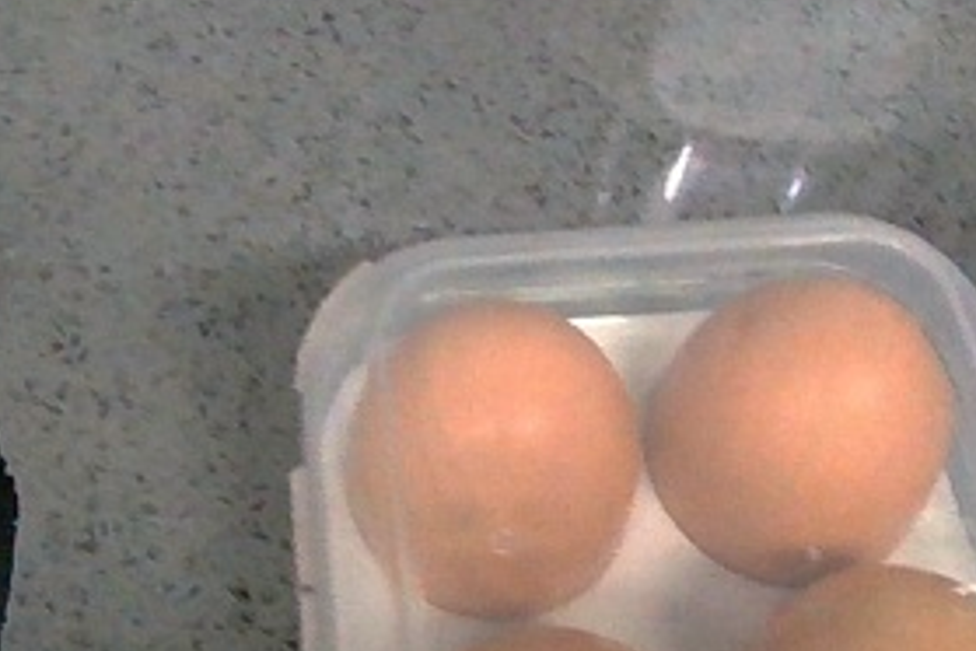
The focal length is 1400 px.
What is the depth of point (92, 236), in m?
0.260
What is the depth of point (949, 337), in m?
0.194
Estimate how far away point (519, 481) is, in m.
0.180
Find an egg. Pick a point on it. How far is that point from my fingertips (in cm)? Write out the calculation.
Where the fingertips would meet: pixel (579, 484), depth: about 10.2 cm
Egg: pixel (802, 411), depth: about 19.2 cm
Forward = object depth - fingertip depth = 19.2 - 10.2 = 9.0 cm
Right of the fingertips: about 3.8 cm
Down from the fingertips: about 0.9 cm
Distance = sqrt(forward^2 + right^2 + down^2) = sqrt(9.0^2 + 3.8^2 + 0.9^2) = 9.8 cm
